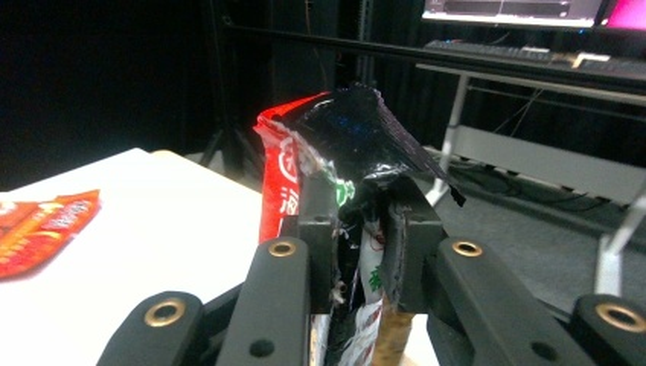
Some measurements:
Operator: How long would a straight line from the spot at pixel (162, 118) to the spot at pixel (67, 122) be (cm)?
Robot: roughly 37.3 cm
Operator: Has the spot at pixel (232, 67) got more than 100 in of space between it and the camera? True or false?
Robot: False
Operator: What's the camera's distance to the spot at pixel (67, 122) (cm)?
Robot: Estimated at 120.0 cm.
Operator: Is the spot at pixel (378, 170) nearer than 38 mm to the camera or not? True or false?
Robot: False
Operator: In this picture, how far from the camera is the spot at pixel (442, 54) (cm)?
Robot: Around 95.4 cm.
